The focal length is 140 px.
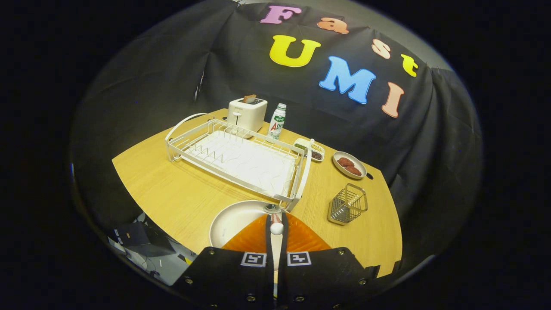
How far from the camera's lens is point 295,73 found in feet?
2.434

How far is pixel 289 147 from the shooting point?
1.644ft

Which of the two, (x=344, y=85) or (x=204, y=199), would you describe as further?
(x=344, y=85)

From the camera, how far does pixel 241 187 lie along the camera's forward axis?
14.34 inches

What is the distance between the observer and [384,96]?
672 millimetres

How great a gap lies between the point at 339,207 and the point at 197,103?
1222 mm

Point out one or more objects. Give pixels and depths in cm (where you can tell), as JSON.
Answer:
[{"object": "spoon", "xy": [276, 227], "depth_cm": 11.5}, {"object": "divided snack tray", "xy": [318, 155], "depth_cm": 63.2}, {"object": "bottle", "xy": [276, 121], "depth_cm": 54.5}, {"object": "wire basket", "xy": [348, 204]}, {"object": "toaster", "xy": [246, 113], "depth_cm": 49.6}]

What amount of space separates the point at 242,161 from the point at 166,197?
0.896 ft

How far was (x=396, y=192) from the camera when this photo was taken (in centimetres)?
79.9

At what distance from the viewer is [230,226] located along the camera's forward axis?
0.245 metres

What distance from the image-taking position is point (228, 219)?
253 mm

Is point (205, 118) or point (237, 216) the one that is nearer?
point (237, 216)

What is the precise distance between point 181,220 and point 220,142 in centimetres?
35.6

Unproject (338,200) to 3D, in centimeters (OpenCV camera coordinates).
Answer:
(17.8, 13.7, 37.7)

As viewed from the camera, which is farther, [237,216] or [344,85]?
[344,85]

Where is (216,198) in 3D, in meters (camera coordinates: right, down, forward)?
(-0.153, 0.108, 0.315)

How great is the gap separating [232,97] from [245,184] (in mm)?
865

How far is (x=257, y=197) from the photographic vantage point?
35.2cm
